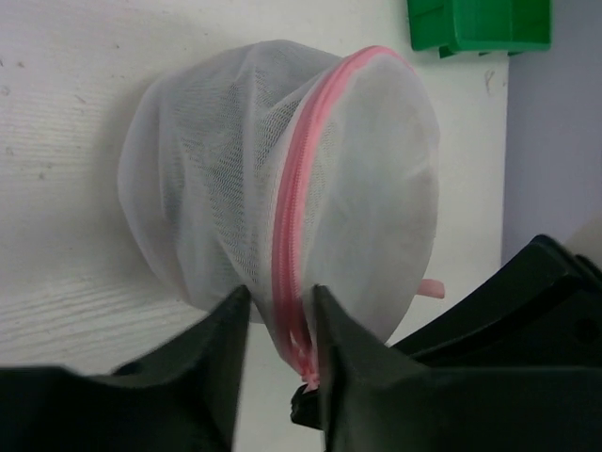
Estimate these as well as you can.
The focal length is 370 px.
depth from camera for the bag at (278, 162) Around 131 mm.
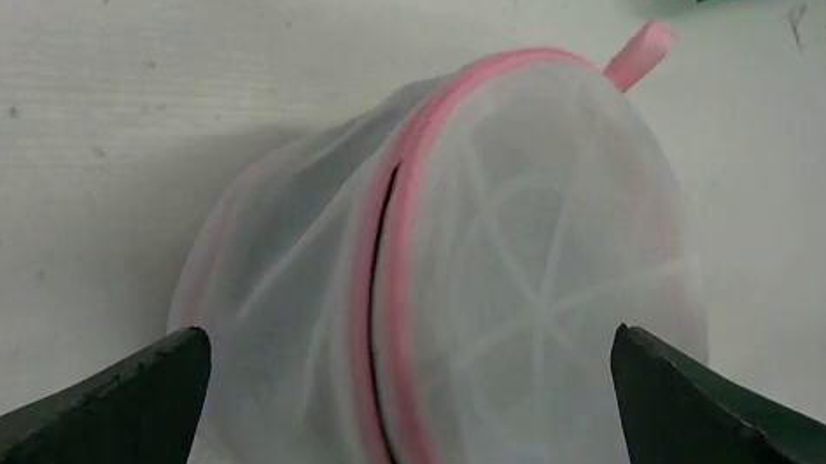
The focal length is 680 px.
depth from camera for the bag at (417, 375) Around 154 mm.
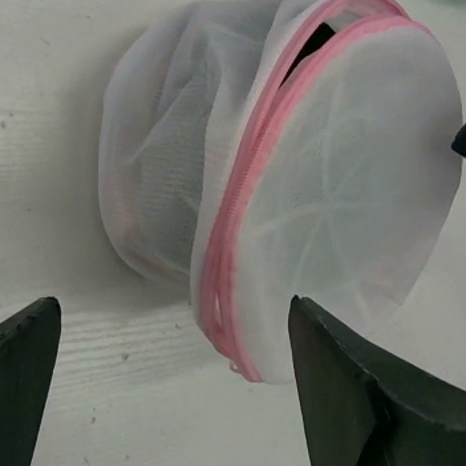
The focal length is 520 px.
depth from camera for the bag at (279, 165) Around 175 mm.
